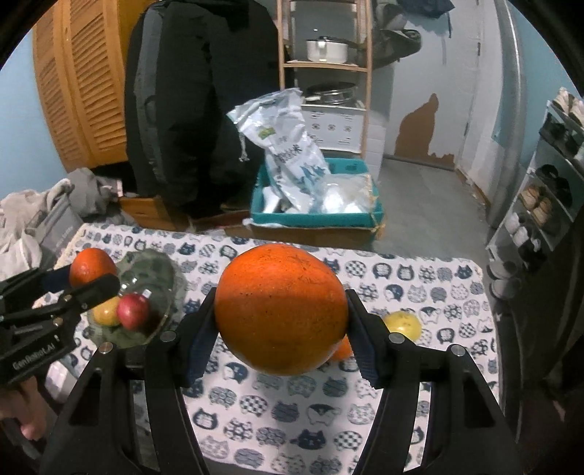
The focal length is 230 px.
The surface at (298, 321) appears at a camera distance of 0.079 m.
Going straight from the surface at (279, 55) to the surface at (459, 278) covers 0.796 m.
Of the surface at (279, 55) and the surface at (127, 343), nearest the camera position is the surface at (127, 343).
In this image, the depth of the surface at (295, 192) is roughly 0.614 m.
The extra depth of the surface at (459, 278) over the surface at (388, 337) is 0.287 m.
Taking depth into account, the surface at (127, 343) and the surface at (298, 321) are 0.430 m apart.
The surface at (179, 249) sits 0.459 m from the camera.
